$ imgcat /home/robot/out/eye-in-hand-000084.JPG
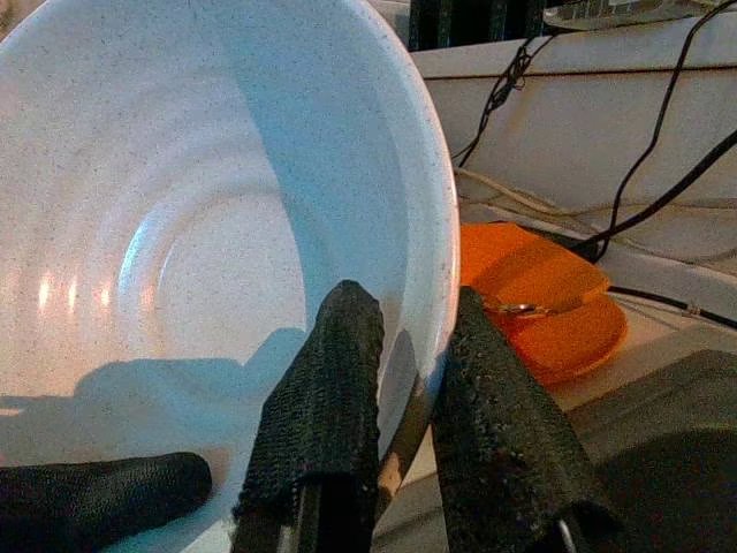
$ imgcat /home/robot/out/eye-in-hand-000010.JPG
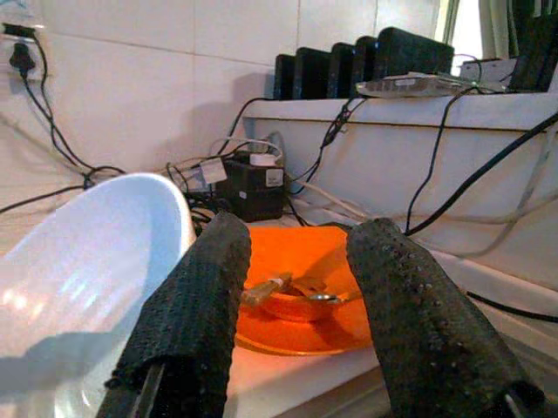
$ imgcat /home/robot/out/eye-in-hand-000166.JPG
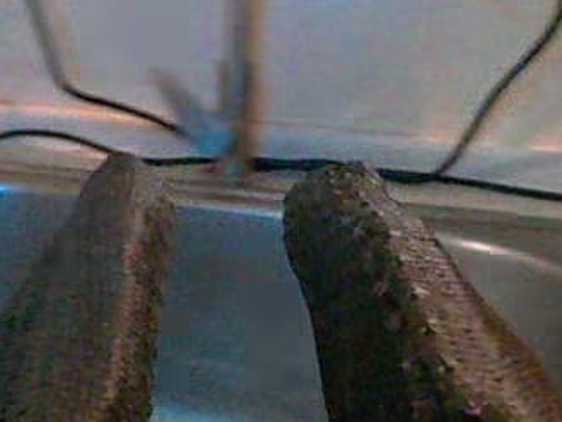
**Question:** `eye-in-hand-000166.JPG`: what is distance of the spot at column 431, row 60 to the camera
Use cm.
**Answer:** 48.3 centimetres

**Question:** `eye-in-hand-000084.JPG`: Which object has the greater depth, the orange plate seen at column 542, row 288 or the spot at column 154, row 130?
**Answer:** the orange plate seen at column 542, row 288

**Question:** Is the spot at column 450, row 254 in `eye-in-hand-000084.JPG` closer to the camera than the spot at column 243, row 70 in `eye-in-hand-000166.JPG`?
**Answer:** yes

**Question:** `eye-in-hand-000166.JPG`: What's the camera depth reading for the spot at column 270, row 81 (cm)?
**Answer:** 50.0 centimetres

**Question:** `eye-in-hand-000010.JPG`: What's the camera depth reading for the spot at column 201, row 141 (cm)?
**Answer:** 81.3 centimetres

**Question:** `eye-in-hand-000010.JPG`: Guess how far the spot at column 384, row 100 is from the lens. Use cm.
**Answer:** 49.5 centimetres

